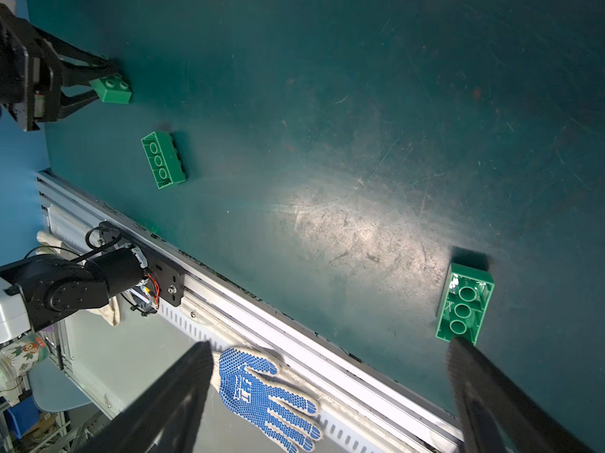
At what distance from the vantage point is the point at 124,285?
0.410 m

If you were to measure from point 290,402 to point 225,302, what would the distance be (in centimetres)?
15.8

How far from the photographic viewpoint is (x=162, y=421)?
74mm

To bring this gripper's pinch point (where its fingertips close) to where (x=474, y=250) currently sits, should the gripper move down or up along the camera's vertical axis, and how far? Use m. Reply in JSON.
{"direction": "up", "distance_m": 0.024}

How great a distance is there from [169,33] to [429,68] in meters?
0.296

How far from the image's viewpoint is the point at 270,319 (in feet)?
1.168

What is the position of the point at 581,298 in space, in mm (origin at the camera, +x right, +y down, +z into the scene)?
(221, 54, 189)

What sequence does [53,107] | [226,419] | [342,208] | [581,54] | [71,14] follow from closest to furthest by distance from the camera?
[581,54] → [342,208] → [53,107] → [71,14] → [226,419]

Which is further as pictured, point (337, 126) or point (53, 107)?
point (53, 107)

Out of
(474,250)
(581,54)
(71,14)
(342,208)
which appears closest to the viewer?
(581,54)

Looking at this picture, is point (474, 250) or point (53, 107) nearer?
point (474, 250)

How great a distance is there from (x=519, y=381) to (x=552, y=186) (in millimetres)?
171

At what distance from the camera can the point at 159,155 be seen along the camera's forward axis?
1.094ft

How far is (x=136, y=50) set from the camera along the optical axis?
330mm

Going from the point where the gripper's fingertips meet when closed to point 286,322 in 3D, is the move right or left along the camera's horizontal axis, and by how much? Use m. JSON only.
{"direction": "left", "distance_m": 0.025}

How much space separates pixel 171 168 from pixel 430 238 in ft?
1.031

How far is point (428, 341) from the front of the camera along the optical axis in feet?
0.854

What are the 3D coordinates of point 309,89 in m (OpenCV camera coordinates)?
(0.007, -0.126, 0.241)

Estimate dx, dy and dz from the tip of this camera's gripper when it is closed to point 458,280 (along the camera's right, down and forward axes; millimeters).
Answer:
(127, -2, 113)

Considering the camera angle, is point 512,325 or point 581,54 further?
point 512,325

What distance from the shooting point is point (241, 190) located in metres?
0.316

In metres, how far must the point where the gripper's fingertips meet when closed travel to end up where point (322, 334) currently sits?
0.241

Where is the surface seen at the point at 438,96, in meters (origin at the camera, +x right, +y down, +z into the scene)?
(0.111, -0.099, 0.194)

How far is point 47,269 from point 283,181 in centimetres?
30.4

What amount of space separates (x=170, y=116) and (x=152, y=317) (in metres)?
0.340

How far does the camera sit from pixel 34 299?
1.017 ft

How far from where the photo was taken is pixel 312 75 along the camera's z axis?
0.774 feet
